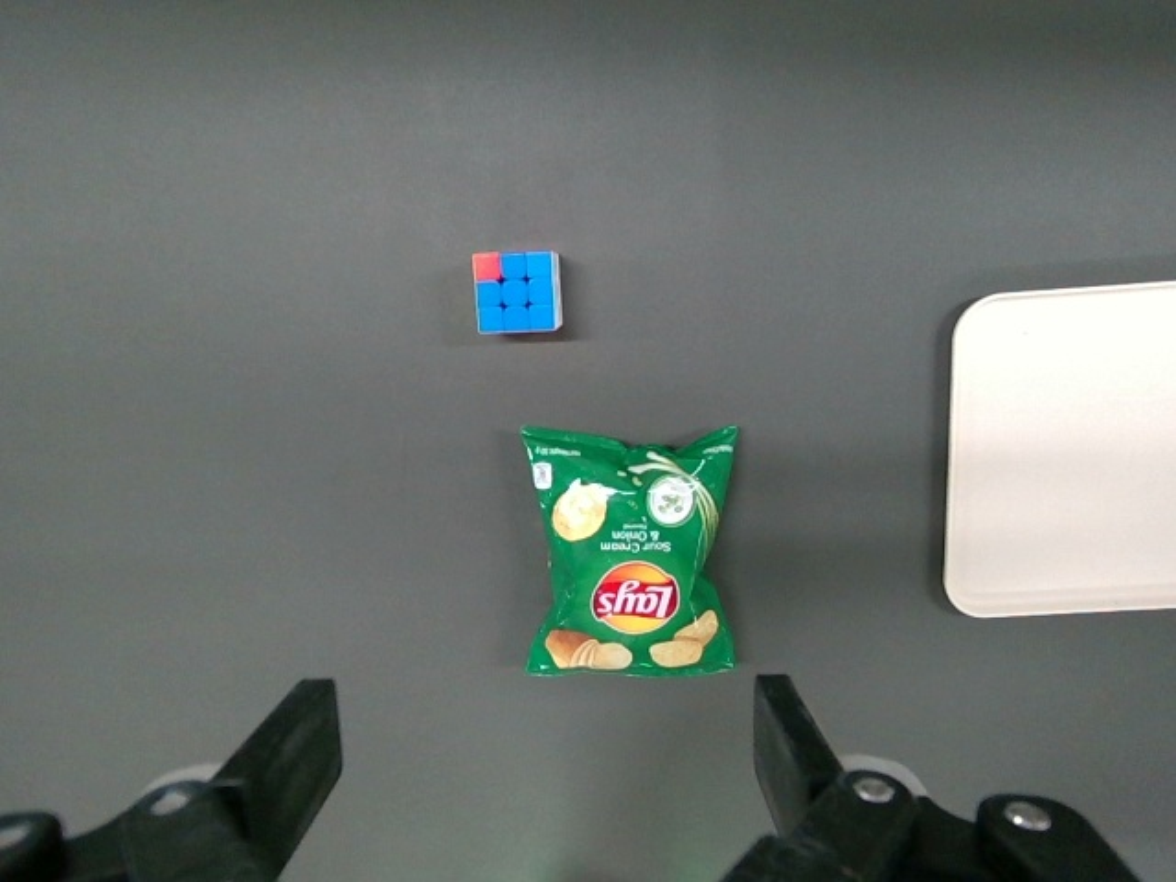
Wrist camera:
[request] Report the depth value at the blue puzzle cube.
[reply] Its depth is about 49.7 centimetres.
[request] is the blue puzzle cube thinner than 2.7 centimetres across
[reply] No
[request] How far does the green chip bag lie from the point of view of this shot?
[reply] 53.3 centimetres or so.
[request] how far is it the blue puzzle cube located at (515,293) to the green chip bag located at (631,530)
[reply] Around 19.2 centimetres.
